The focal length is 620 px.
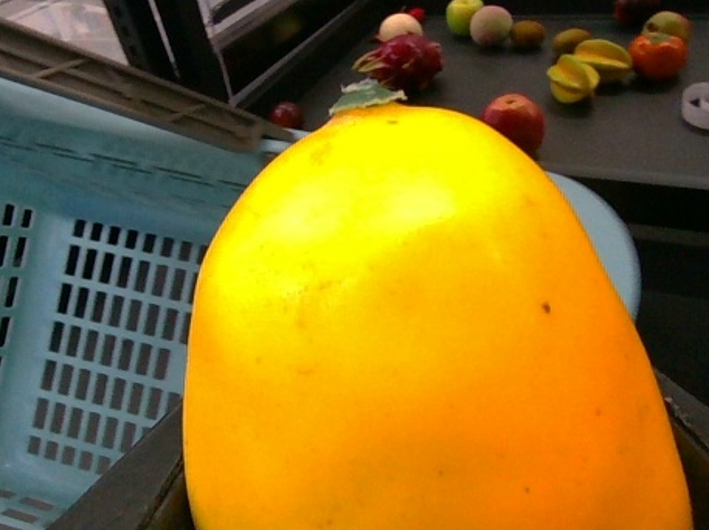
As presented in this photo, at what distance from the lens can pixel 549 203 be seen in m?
0.073

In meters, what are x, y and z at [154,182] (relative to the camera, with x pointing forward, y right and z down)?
(0.311, -0.100, -0.042)

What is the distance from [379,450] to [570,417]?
2.0 cm

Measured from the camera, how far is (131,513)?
0.238ft

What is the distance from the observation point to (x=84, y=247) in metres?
0.433

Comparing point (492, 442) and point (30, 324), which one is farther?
point (30, 324)

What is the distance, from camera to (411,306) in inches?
2.51

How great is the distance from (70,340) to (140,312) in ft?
0.179

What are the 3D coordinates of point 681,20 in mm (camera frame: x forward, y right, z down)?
(1010, 558, -416)

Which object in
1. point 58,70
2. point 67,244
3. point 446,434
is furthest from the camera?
point 67,244

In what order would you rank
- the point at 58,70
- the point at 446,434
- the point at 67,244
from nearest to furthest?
the point at 446,434
the point at 58,70
the point at 67,244

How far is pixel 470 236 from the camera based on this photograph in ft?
0.215

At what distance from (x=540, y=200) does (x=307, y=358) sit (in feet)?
0.107

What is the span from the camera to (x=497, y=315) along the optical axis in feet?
0.211

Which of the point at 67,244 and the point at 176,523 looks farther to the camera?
the point at 67,244

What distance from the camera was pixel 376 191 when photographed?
0.225 feet

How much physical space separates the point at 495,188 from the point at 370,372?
0.025 metres

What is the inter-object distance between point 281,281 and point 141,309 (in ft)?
1.303

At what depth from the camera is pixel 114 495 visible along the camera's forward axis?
70 mm

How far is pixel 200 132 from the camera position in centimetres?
21.1

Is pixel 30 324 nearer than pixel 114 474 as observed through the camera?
No

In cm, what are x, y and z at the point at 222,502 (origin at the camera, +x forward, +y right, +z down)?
(7.0, -1.4, 2.6)
